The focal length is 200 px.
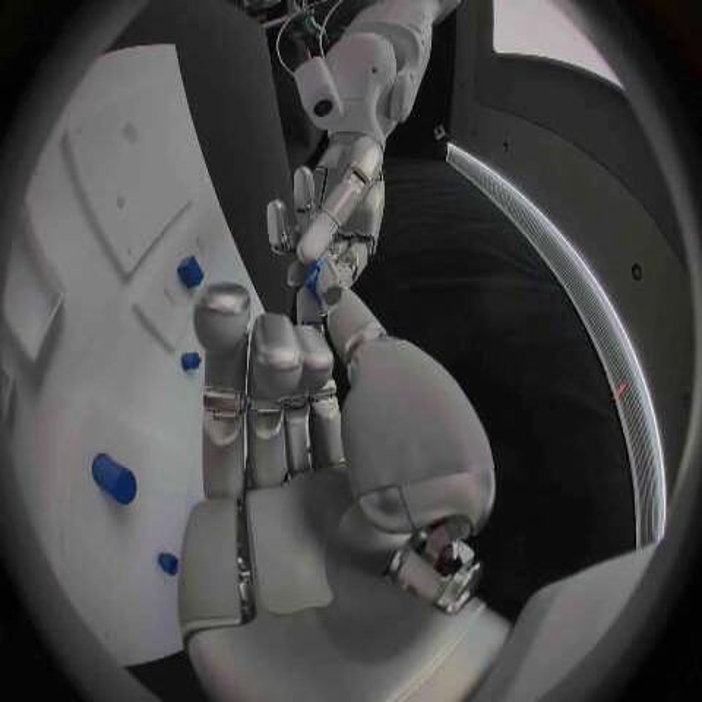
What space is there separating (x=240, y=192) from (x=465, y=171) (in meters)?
2.935

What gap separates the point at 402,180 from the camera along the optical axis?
69.78 inches

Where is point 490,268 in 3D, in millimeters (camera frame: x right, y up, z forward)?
(931, 416, 1030)

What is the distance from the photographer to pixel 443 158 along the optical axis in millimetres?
2252

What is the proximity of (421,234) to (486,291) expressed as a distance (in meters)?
0.540

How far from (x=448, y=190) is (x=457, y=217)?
0.549 meters

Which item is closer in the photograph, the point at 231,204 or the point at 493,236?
the point at 231,204

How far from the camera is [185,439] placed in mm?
150

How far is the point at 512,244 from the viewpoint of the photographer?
1165 mm

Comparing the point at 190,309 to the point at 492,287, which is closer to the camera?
the point at 190,309

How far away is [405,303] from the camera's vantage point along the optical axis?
36.36 inches

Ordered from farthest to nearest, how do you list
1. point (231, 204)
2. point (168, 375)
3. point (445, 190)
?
1. point (445, 190)
2. point (231, 204)
3. point (168, 375)

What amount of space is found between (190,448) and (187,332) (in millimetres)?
96

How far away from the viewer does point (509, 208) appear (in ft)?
4.591

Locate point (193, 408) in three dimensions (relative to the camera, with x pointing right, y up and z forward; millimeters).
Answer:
(-161, -51, 168)

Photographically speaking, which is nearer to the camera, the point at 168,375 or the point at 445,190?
the point at 168,375

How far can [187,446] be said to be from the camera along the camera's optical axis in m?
0.152

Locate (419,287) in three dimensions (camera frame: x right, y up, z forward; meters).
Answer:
(0.383, 0.259, 0.973)

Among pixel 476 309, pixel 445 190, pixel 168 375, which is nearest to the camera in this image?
pixel 168 375

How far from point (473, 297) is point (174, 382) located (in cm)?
117.2

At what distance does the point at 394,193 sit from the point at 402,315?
4.097 ft

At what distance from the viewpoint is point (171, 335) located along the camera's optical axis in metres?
0.141

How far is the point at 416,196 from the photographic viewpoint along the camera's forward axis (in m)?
1.548
